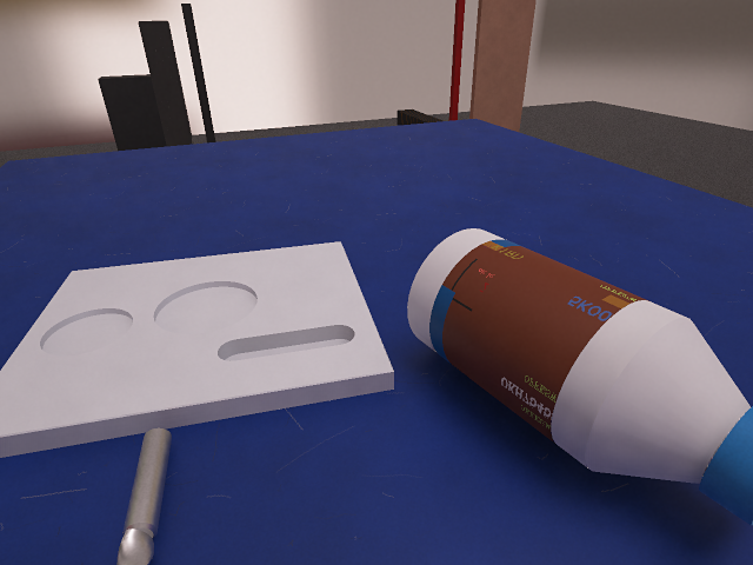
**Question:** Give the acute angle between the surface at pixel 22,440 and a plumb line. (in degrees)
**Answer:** 0°

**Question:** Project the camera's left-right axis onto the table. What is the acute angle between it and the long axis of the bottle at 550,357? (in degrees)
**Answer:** 56°

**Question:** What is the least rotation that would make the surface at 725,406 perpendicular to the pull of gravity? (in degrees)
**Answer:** 35°

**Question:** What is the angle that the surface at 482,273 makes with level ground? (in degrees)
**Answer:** 32°

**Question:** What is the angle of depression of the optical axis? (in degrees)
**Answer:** 29°

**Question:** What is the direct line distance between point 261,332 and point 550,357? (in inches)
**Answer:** 5 inches

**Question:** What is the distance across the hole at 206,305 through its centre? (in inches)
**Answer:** 2 inches

